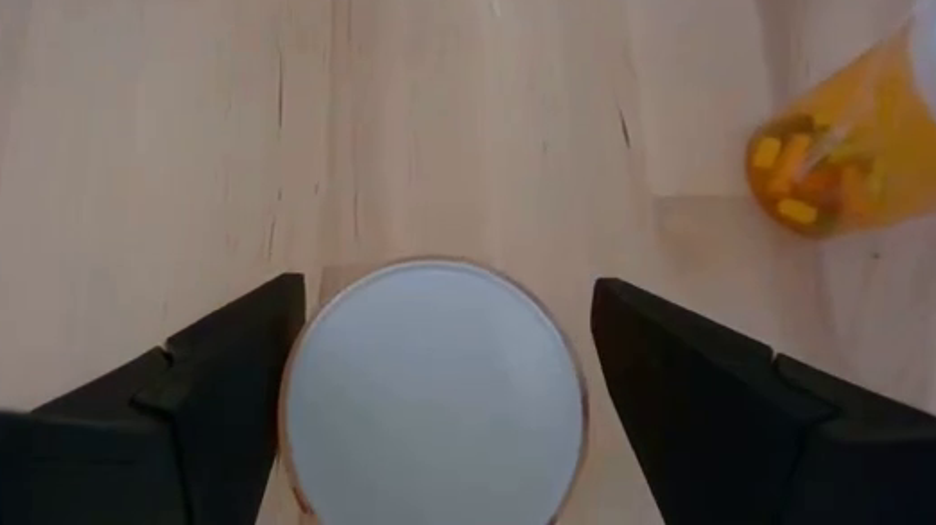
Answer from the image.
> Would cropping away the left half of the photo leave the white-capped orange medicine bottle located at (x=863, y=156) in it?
Yes.
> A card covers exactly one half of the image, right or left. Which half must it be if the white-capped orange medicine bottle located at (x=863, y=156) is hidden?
Right.
